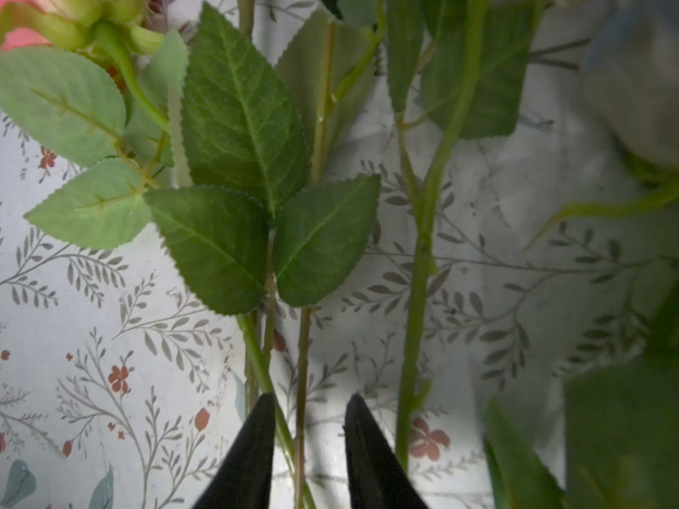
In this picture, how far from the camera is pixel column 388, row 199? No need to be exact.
I'd say 0.11 metres.
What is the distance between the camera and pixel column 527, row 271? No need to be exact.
That's 0.10 metres.
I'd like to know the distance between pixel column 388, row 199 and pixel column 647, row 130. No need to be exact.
Somewhere around 0.06 metres.
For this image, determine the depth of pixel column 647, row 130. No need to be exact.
0.08 metres, roughly.
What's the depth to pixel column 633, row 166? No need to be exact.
It's about 0.09 metres away.
